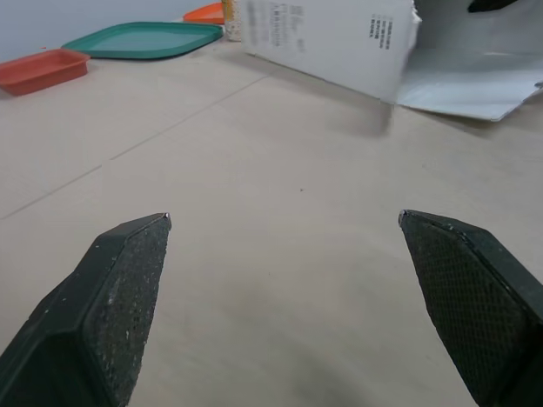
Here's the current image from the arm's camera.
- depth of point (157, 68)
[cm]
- It's roughly 42.8 cm from the lens.
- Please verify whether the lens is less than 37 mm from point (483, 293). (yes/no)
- no
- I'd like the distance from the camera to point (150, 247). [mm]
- Its depth is about 84 mm.
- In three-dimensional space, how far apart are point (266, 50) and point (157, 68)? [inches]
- Close to 5.5 in.
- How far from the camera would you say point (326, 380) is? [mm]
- Roughly 120 mm from the viewpoint.
